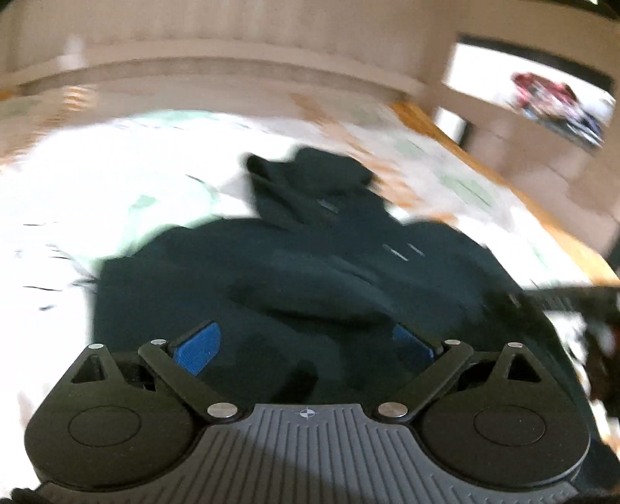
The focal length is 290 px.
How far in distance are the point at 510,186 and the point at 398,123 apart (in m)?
0.473

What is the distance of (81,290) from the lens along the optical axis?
7.47 inches

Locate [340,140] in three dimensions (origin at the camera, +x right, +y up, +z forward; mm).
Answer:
(83, 288, 660)

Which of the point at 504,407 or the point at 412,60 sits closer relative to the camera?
the point at 504,407

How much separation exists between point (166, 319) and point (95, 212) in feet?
0.710

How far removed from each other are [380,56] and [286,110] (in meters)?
0.558

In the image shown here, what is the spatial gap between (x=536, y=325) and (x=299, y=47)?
1.110 metres

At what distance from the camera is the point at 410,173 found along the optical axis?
0.567 m

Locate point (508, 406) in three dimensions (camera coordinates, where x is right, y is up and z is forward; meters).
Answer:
(0.050, -0.037, 0.051)

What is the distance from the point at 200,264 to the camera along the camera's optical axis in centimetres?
24.6

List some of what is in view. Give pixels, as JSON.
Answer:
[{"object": "wall shelf", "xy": [543, 97]}]

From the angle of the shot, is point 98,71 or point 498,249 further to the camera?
point 98,71

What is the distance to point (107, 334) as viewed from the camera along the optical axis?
0.538ft

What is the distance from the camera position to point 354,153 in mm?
592

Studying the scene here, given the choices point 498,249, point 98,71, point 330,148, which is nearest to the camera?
point 498,249

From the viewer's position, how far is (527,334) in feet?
0.756

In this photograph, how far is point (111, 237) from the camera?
26.2 centimetres

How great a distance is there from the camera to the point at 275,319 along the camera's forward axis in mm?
217
